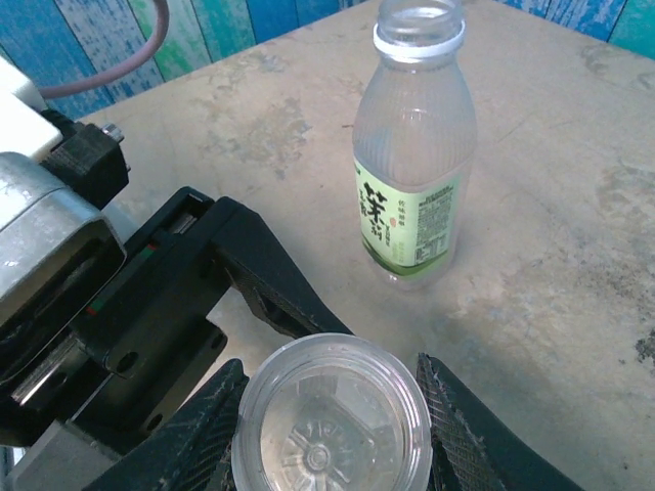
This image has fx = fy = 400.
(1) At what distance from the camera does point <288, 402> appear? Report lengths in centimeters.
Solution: 8.5 centimeters.
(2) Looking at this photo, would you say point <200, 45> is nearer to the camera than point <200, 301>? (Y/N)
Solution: N.
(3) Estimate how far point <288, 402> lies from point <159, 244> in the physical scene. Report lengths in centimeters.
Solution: 8.4 centimeters.
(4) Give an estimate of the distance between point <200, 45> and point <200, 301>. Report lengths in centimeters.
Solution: 58.4 centimeters.
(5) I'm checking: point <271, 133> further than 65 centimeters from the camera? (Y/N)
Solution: N.
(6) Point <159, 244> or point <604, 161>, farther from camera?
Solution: Point <604, 161>.
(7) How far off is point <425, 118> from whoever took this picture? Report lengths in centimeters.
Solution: 19.2 centimeters.
